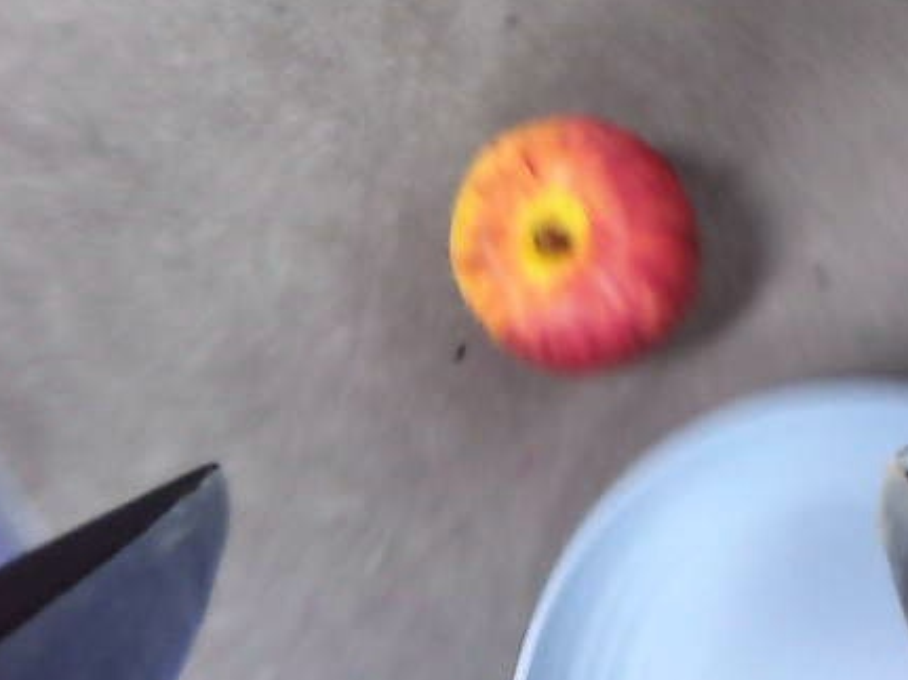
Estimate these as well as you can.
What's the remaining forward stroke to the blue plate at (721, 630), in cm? 11.2 cm
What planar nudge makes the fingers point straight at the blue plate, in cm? 4.6 cm to the right, then 11.8 cm down
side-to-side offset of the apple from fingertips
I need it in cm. 0.3 cm to the right
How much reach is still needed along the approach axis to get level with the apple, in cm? 12.7 cm
